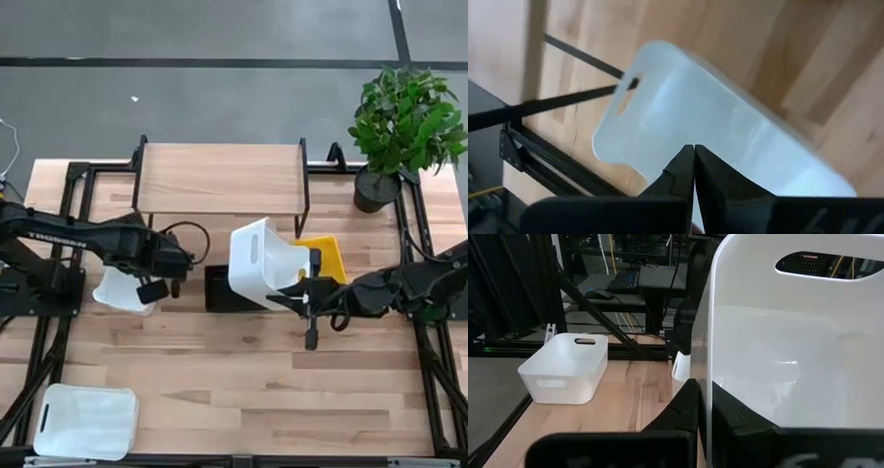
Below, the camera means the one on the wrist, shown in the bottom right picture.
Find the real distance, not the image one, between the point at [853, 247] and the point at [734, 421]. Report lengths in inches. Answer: 6
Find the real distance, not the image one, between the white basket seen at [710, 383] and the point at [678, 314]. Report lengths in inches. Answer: 20
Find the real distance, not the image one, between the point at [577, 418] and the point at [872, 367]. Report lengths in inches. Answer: 18
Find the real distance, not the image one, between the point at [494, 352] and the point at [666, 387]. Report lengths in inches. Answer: 20
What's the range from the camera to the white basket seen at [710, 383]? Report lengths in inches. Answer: 3
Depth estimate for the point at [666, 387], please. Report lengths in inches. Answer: 21
